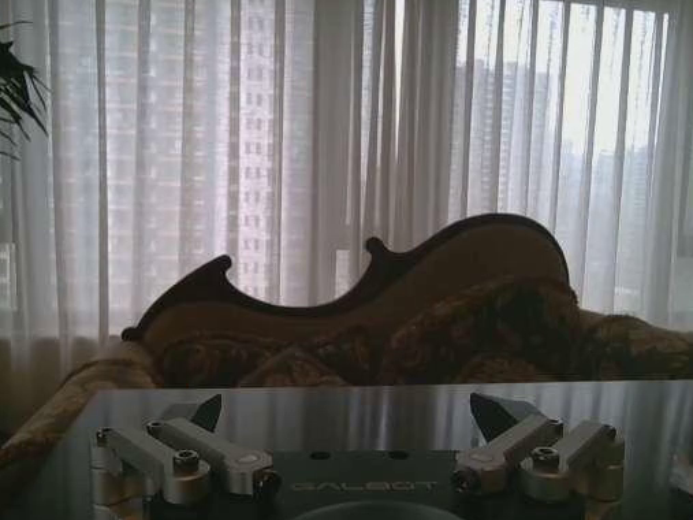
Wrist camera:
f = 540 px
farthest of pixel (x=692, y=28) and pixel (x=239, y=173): pixel (x=692, y=28)
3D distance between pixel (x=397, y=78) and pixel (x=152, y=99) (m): 1.13
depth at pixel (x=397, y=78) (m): 2.60
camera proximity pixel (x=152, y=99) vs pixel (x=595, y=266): pixel (x=152, y=99)
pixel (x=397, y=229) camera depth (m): 2.63
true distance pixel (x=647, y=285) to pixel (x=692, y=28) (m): 1.36
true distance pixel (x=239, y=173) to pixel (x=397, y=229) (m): 0.79
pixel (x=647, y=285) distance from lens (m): 2.97
